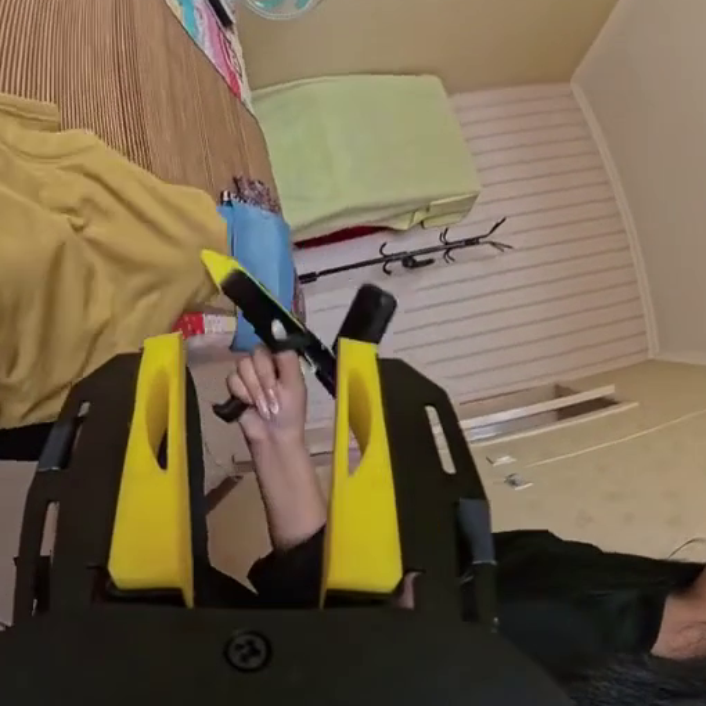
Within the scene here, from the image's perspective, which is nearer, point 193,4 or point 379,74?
point 193,4

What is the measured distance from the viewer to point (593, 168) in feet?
8.111

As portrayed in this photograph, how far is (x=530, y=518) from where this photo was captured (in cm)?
107.4

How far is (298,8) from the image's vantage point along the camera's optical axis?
1155 mm

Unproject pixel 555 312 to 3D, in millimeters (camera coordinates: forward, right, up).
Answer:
(2531, 1393, 266)

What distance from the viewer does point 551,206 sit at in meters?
2.487

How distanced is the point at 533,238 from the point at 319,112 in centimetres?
160.4

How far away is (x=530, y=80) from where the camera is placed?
7.842ft

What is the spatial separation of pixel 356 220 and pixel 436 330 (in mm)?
861

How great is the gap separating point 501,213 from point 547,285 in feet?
1.849

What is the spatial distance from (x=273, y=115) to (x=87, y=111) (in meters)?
2.041

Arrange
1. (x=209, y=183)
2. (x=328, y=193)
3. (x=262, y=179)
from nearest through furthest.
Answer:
(x=209, y=183) < (x=262, y=179) < (x=328, y=193)

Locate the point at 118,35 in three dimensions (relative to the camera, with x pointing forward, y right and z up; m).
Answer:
(0.425, -0.348, 0.521)

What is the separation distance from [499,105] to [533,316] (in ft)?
4.920

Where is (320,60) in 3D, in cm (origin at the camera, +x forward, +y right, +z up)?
(189.9, -10.9, 168.7)

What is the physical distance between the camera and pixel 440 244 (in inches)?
94.58

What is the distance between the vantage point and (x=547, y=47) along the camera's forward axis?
2.019 metres

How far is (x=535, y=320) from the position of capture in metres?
2.537

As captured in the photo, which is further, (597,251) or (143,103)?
(597,251)

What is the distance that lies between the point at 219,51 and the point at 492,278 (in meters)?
2.067

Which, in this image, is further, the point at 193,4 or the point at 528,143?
the point at 528,143

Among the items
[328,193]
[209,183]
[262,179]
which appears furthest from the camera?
[328,193]

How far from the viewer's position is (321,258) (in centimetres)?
251.8
